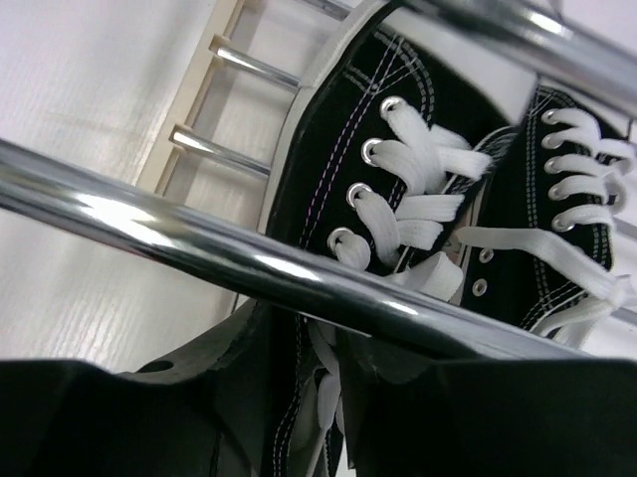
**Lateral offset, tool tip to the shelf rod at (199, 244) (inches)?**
Left 0.9 in.

